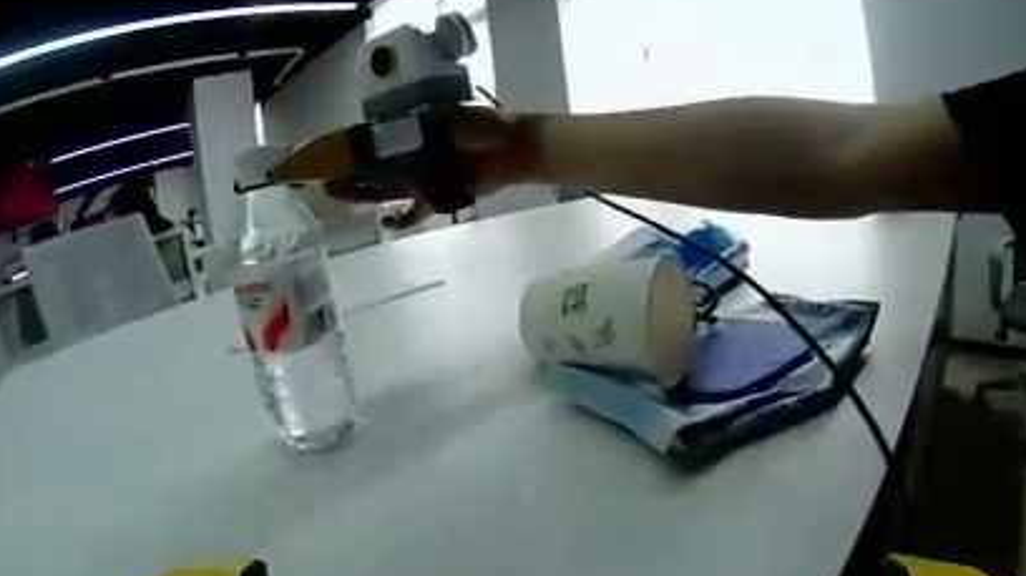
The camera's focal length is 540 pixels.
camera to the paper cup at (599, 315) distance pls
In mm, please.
273 millimetres.
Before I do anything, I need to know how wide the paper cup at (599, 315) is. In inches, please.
2 inches.
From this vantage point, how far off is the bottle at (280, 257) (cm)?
25 centimetres.
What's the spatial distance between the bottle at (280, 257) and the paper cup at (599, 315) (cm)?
17 centimetres.
